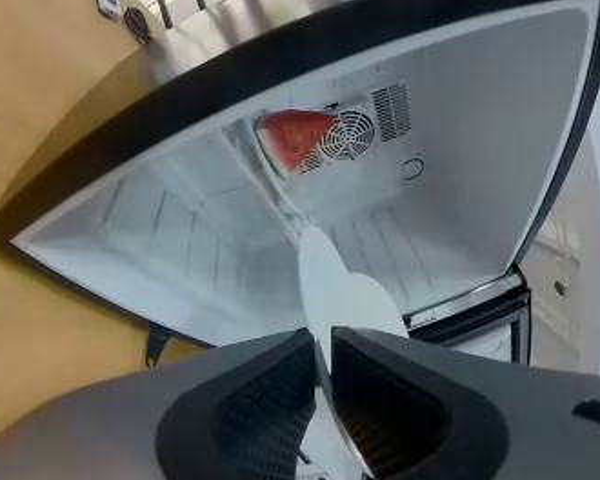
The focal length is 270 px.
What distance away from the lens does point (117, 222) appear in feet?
0.86

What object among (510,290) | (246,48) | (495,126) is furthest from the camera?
(510,290)

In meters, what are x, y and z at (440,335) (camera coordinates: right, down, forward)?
(0.194, 0.139, 0.356)

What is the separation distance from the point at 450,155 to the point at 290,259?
33.2 cm

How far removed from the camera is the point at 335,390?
108mm

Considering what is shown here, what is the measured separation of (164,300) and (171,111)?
0.819 ft

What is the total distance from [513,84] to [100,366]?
18.62 inches

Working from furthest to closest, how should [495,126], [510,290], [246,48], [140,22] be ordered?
[140,22] > [510,290] > [495,126] > [246,48]

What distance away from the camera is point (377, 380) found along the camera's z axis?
0.265 feet

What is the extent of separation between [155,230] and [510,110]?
1.281 ft

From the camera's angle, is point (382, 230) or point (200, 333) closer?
point (200, 333)

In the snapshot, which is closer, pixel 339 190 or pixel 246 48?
pixel 246 48

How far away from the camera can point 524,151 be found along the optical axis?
0.19 m

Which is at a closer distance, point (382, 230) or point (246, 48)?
point (246, 48)

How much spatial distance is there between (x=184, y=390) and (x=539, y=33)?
0.25m

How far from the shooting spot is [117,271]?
0.812 ft

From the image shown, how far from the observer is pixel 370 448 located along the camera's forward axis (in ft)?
0.30

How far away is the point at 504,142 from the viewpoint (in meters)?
0.21

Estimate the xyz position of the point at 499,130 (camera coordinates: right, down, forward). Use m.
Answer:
(0.188, -0.099, 0.208)

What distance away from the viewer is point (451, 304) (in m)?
0.36

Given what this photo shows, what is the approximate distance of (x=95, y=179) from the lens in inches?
5.00

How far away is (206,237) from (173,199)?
0.263 ft

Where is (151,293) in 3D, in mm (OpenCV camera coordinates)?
(-160, 61, 284)
